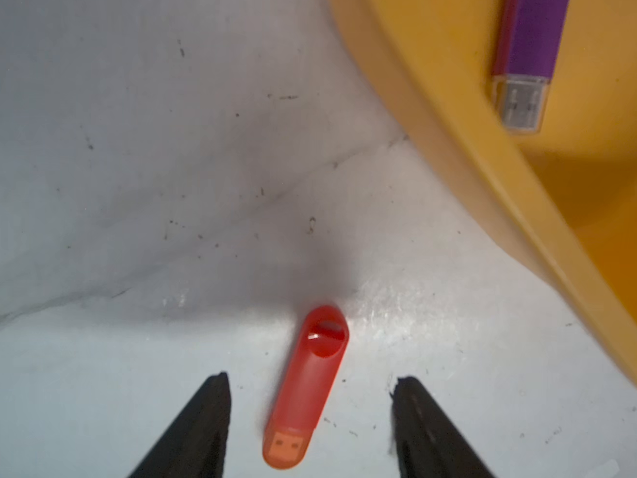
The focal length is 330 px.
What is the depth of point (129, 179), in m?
0.103
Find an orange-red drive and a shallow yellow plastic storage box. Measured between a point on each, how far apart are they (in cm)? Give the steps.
Orange-red drive: pixel (316, 356), depth ≈ 11.5 cm
Shallow yellow plastic storage box: pixel (636, 203), depth ≈ 11.5 cm
Gap in the image plane ≈ 12.4 cm
Depth gap = 11.5 − 11.5 = 0.0 cm
Straight-line distance = √(gap in the image plane² + depth gap²) = √(12.4² + 0.0²) = 12.4 cm
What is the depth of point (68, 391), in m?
0.117
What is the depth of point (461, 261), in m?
0.122
